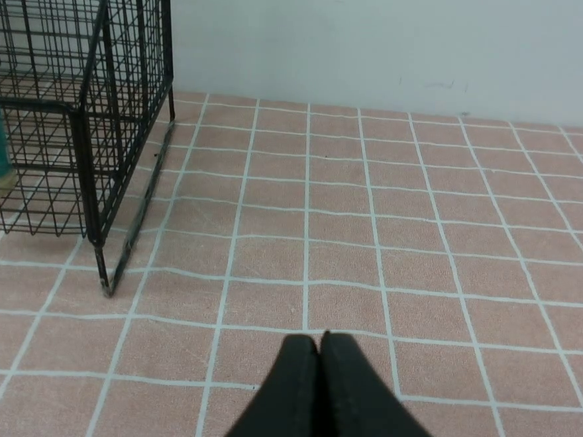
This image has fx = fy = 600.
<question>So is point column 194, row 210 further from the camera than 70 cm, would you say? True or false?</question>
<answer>false</answer>
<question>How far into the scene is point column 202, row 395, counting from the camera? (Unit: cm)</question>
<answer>Close to 30.8 cm.</answer>
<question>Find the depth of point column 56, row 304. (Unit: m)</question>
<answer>About 0.352 m from the camera.</answer>
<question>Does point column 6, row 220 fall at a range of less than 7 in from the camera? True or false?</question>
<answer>false</answer>
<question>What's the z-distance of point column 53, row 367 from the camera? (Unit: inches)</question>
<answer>12.4 in, roughly.</answer>
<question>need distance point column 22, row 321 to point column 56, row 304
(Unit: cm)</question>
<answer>Straight line: 2.0 cm.</answer>
